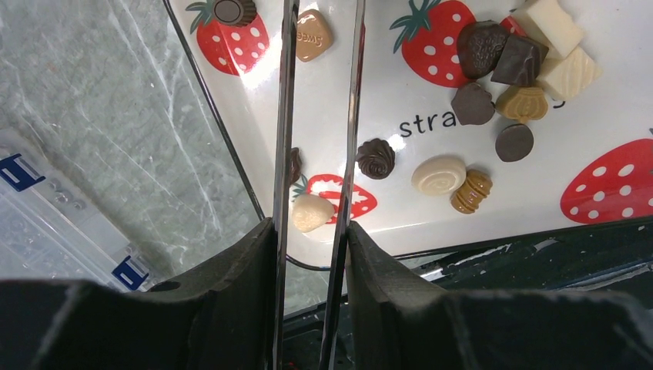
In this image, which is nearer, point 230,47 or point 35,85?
point 230,47

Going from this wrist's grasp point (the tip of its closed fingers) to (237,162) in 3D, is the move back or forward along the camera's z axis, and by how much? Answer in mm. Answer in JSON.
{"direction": "forward", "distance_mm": 100}

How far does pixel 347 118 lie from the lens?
0.234 m

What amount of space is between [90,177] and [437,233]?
12.00 inches

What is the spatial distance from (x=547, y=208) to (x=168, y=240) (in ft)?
1.077

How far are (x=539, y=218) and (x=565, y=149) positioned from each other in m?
0.055

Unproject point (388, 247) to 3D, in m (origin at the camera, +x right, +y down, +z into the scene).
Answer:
(0.052, 0.050, 0.276)

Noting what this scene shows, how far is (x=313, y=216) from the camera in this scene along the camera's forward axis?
264 millimetres

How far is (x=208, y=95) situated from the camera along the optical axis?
0.228m

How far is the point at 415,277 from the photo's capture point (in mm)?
84

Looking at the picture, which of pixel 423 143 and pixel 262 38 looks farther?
pixel 423 143

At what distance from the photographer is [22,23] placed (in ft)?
0.777

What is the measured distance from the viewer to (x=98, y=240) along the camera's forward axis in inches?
11.49

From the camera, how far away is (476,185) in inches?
9.27

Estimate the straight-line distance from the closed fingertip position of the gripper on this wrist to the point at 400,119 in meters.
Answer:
0.121

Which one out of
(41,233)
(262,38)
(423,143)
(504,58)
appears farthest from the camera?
(41,233)

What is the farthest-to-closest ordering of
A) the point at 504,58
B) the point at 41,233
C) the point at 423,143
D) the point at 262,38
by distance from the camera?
the point at 41,233 → the point at 423,143 → the point at 262,38 → the point at 504,58

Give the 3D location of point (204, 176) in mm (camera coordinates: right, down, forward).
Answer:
(-102, -9, 279)

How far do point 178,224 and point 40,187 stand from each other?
0.110 m

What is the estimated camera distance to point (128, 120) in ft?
0.862

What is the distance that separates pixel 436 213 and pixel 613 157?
0.124 metres

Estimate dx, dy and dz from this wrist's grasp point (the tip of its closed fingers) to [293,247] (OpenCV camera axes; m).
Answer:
(-0.022, 0.034, 0.135)

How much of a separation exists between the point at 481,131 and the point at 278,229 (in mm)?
168

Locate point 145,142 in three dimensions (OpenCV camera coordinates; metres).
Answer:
(-0.148, -0.036, 0.271)

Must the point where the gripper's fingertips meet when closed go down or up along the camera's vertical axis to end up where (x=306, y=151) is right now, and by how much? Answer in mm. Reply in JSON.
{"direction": "up", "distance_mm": 44}

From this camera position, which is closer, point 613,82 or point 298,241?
point 613,82

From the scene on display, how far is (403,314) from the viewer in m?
0.045
